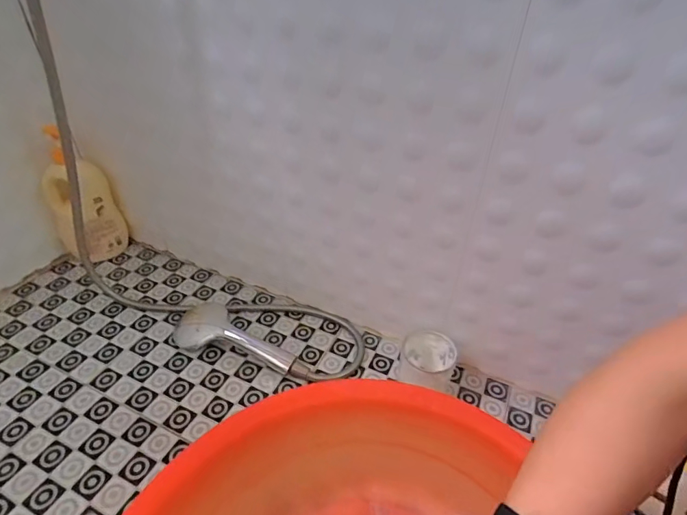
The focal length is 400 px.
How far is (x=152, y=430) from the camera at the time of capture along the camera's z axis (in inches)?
22.25

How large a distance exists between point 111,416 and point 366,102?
0.544 metres

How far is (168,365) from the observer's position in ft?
2.123

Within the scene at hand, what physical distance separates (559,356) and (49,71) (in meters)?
0.766

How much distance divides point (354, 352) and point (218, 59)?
47.2cm

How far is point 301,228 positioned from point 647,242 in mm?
441

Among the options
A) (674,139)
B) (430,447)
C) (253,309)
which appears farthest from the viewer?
(253,309)

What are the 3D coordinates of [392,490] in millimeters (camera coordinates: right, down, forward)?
(61, 285, 495)

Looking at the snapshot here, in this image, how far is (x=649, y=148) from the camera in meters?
0.374

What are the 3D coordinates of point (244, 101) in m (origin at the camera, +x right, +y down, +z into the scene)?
(-0.130, -0.207, 0.539)

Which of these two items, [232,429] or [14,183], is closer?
[232,429]

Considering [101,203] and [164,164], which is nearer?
[164,164]

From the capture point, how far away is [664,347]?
0.259 metres

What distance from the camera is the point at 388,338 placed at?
2.261 feet

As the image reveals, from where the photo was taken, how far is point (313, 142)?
1.738 feet

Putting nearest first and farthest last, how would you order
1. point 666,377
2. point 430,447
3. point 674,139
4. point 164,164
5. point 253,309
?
point 666,377
point 674,139
point 430,447
point 164,164
point 253,309

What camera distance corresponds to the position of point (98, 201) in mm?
752

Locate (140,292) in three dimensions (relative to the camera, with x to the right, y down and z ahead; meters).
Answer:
(-0.373, 0.065, 0.759)

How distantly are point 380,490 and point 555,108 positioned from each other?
47.3 cm

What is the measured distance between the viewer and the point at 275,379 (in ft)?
2.074

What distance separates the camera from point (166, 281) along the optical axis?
2.564ft

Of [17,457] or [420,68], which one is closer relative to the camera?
[420,68]

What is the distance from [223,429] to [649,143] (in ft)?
1.664
